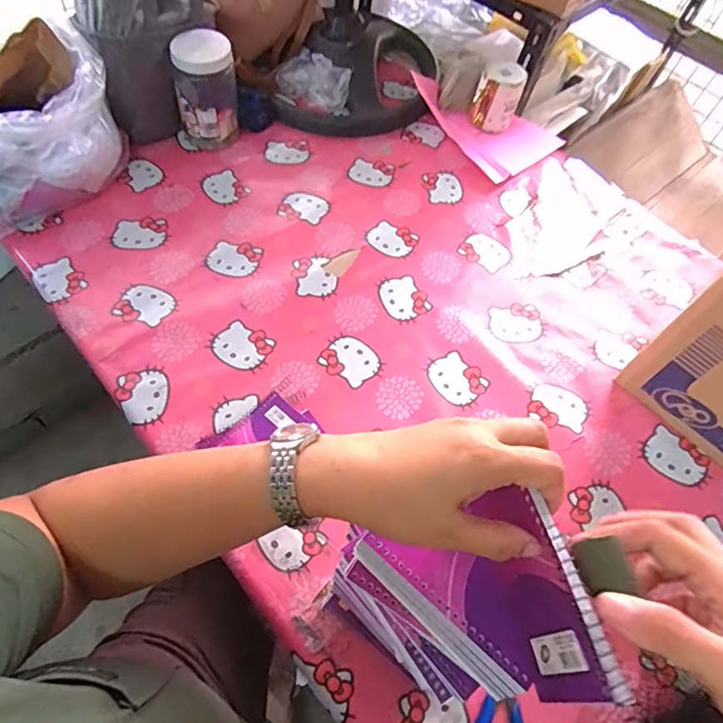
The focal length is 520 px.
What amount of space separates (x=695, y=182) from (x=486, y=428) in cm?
164.7

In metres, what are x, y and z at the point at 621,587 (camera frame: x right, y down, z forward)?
(0.132, 0.116, 0.268)

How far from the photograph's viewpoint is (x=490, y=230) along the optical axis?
0.906 meters

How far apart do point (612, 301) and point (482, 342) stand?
23.7 cm

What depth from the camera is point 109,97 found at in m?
0.820

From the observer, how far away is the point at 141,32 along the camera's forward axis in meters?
0.787

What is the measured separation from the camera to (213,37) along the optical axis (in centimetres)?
88.3

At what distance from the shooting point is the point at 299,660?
1.751ft

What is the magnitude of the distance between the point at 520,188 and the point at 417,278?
0.297 metres

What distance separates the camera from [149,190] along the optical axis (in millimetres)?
872

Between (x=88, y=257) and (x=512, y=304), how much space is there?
654 mm

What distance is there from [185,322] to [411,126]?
1.970ft

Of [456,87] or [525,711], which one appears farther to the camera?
[456,87]

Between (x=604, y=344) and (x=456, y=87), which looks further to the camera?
(x=456, y=87)

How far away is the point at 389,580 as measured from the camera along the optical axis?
0.352 metres

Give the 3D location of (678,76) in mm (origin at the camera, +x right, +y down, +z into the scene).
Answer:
(909, -820, 1619)

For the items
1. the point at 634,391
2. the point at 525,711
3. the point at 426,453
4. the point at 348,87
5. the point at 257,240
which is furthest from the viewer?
the point at 348,87

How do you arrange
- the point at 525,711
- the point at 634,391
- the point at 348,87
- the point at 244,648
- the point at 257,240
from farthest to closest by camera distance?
the point at 348,87 > the point at 257,240 > the point at 634,391 > the point at 244,648 > the point at 525,711

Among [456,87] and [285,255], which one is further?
[456,87]

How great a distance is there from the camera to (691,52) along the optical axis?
1504 mm

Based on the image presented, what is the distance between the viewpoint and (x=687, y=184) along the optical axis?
1.574 meters

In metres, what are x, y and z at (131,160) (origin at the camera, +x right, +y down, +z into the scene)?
(-0.401, -0.346, 0.887)

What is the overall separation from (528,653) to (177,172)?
2.915 ft
